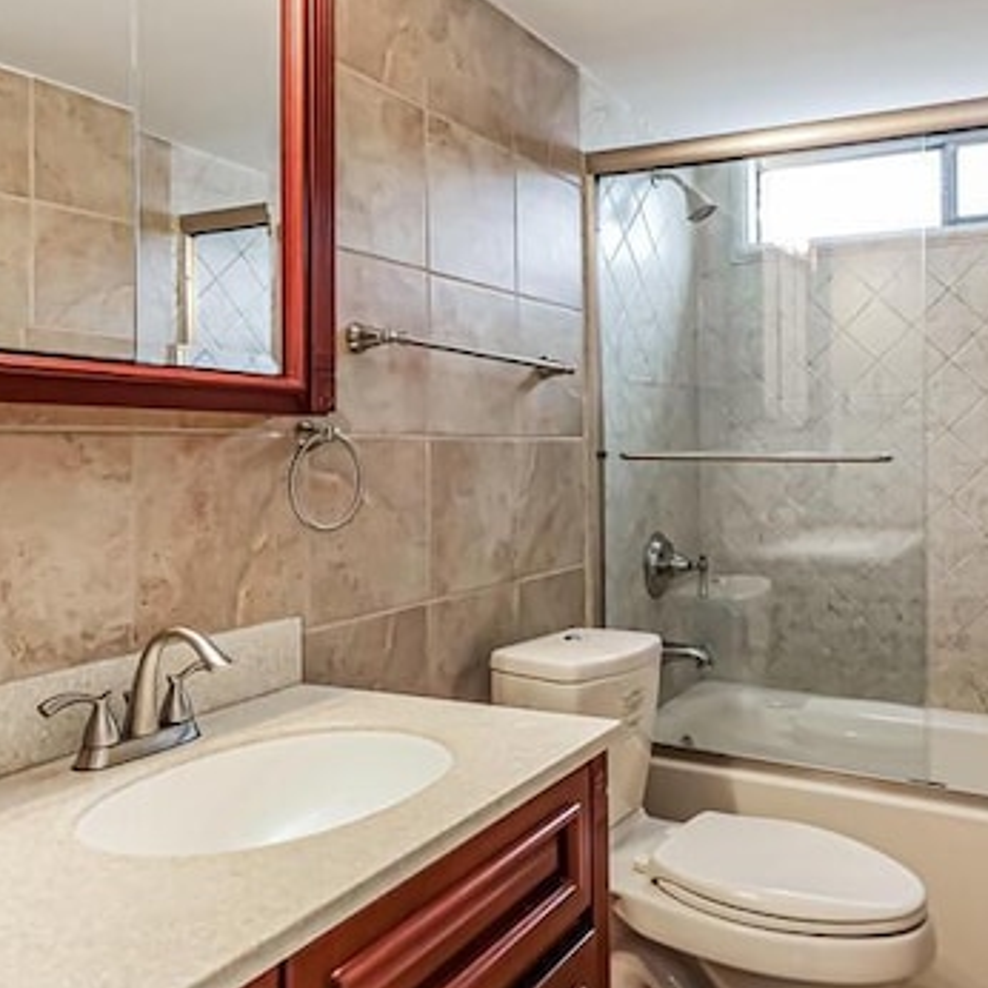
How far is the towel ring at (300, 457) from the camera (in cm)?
156.5
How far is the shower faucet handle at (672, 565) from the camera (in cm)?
261.9
